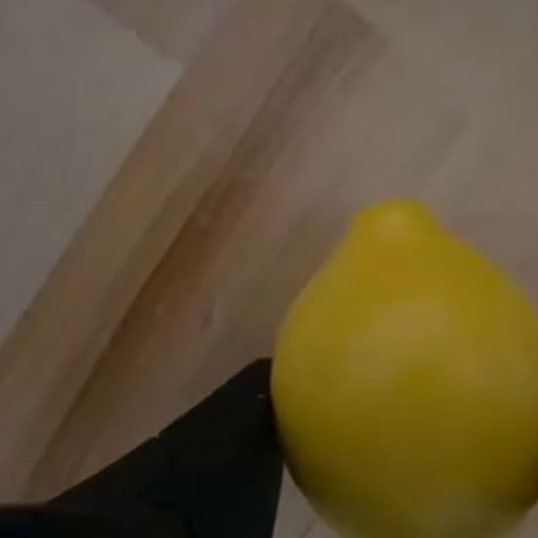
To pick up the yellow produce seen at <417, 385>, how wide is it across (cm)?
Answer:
approximately 4 centimeters
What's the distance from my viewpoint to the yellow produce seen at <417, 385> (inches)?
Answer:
approximately 3 inches
